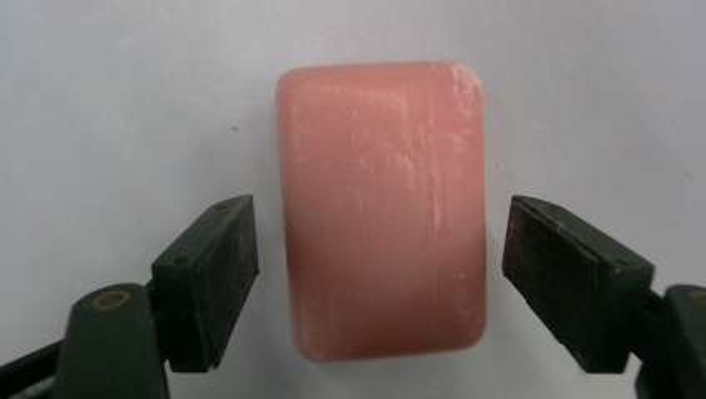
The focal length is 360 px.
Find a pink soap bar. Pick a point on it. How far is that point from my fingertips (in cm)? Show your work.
Where the fingertips would meet: pixel (381, 220), depth ≈ 11.2 cm
Pink soap bar: pixel (383, 206), depth ≈ 8.9 cm
Ahead = object depth − fingertip depth = 8.9 − 11.2 = -2.3 cm
Right of the fingertips ≈ -0.1 cm
Down from the fingertips ≈ -0.5 cm
Distance = √(ahead² + right² + down²) = √((-2.3)² + (-0.1)² + (-0.5)²) = 2.4 cm
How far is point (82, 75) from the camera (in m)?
0.11
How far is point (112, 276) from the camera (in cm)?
11.5
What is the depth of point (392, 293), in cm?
9.1
